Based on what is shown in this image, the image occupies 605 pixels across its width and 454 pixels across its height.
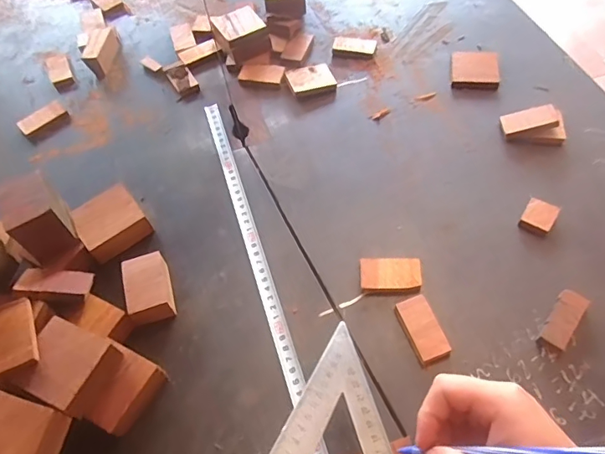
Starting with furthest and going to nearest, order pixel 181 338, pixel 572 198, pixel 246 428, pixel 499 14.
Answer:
1. pixel 499 14
2. pixel 572 198
3. pixel 181 338
4. pixel 246 428

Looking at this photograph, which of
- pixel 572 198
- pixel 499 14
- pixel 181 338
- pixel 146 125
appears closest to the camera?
pixel 181 338

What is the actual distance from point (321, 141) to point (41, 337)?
13.11 inches

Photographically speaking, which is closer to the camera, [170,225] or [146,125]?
[170,225]

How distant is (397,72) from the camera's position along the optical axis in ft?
1.947

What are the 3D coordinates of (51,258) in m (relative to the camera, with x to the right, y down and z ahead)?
(-0.226, 0.028, 0.435)

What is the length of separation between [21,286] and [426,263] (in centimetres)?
35.1

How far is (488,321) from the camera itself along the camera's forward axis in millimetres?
412

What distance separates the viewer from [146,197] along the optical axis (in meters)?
0.517

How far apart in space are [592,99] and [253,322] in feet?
1.482

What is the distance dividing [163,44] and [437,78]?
0.373 metres

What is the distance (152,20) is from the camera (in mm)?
697

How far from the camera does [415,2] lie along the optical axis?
676mm

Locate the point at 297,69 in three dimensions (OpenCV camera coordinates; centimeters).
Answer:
(-0.6, -19.5, 59.1)

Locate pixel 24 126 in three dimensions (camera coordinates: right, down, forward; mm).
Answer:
(-331, -120, 578)

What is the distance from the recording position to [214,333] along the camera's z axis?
423mm

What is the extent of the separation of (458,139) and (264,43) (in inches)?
10.96

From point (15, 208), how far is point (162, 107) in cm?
23.2

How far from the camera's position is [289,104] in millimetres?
575

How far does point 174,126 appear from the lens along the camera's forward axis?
57.2 cm

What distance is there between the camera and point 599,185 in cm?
47.7

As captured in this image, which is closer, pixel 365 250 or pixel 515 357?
pixel 515 357

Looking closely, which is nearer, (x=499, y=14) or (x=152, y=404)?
(x=152, y=404)
